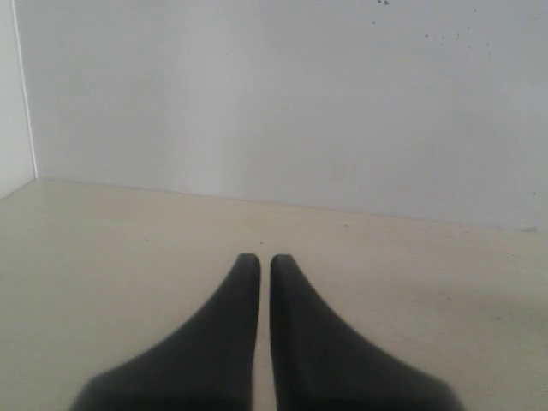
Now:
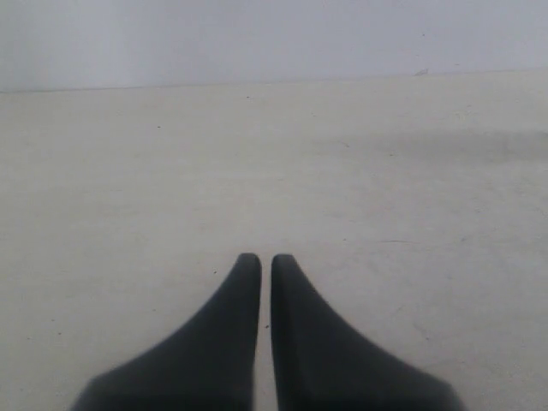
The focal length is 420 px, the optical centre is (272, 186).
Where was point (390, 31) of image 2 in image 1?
[506, 186]
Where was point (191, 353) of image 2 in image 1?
on the gripper
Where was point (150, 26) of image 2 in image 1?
[275, 153]
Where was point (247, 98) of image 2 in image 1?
[352, 228]
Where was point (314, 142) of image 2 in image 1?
[419, 288]
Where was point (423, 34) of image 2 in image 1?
[541, 194]
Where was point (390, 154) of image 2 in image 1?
[504, 319]
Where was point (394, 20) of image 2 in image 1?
[511, 177]
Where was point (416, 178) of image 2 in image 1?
[534, 354]
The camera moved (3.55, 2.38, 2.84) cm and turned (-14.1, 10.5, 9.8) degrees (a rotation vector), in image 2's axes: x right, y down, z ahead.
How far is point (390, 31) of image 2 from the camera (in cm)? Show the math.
In image 1: (506, 186)
Lens distortion: small
Corrected for the turn = (506, 186) rotated by (14.1, -10.5, -9.8) degrees = (409, 52)
Parallax in y = 52 - 31 = 21 px
Pixels from centre = 52 - 186 = -134 px
Depth = (focal length * move down - pixels from centre * move ahead) / parallax = (420 * 2.38 - (-134) * 2.84) / 21 = (999.6 - (-380.56)) / 21 = 1380.16 / 21 = 65.7 cm
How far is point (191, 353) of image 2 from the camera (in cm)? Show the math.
In image 1: it moves with the camera, so can't triangulate
Depth by eye: about 6.6 cm
